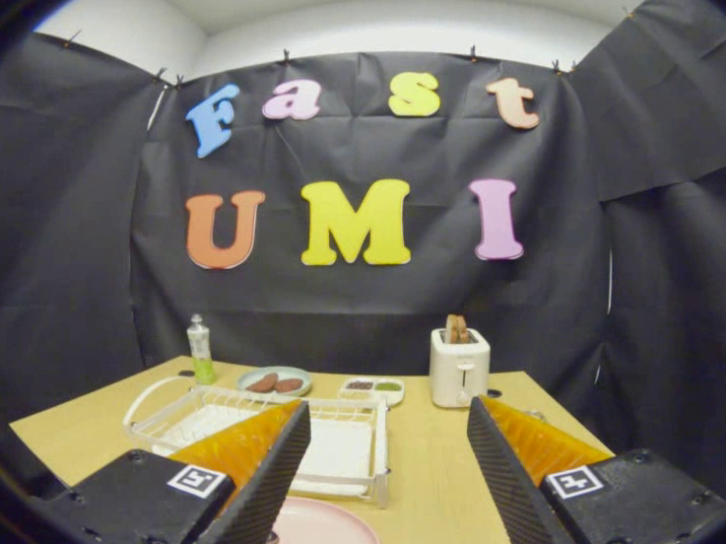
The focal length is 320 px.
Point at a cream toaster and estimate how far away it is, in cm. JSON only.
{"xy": [457, 359], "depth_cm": 63.7}
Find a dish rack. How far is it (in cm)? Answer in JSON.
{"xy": [343, 470], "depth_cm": 39.2}
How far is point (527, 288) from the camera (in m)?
1.005
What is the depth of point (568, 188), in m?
0.989
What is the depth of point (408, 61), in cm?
98.7
